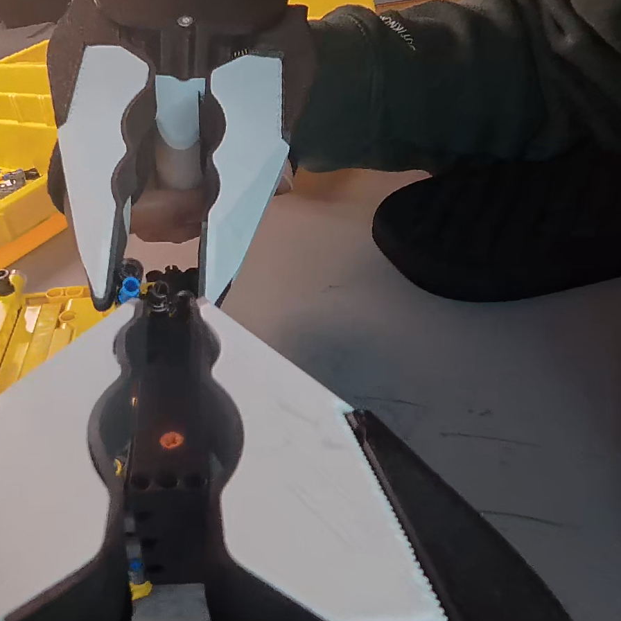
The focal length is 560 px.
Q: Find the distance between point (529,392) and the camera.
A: The depth is 27.8 centimeters.
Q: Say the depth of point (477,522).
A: Roughly 8.2 centimeters.
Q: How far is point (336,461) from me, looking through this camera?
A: Its depth is about 8.8 centimeters.
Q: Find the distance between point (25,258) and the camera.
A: 40.7 centimeters.
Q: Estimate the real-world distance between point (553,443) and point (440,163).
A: They're about 21.0 centimeters apart.
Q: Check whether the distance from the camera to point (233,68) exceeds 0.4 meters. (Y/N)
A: N.
